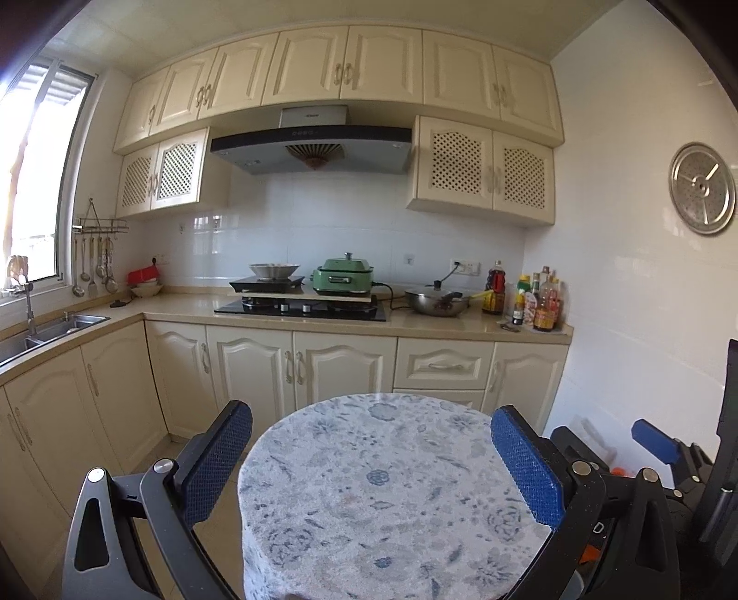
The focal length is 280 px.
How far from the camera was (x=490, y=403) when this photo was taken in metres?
1.222

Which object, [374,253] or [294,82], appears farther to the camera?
[374,253]

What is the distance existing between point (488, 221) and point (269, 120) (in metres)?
1.398

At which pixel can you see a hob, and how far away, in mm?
(300, 308), 1253 mm

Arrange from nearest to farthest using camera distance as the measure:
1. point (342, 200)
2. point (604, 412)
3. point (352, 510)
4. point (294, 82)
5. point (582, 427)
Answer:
point (352, 510), point (604, 412), point (582, 427), point (294, 82), point (342, 200)

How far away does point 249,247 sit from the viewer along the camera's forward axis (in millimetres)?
1610

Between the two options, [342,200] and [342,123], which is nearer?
[342,123]

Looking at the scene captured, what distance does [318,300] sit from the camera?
1.265m

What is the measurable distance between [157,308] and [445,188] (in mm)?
1569

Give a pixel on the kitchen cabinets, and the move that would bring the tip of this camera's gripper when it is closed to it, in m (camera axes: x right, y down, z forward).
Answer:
[300,370], offset (-0.292, 0.168, 1.051)

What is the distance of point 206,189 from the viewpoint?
128.6 cm

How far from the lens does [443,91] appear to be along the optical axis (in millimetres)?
993

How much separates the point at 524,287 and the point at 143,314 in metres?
1.860

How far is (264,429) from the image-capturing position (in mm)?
1262

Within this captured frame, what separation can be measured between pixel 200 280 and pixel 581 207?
7.185 ft

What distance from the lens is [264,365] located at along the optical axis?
3.866 feet

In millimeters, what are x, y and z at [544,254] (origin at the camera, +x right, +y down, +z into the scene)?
(919, -359, 1279)

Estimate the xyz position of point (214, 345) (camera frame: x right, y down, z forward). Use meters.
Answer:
(-0.702, 0.104, 1.162)

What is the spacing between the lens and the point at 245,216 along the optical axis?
1.565 metres
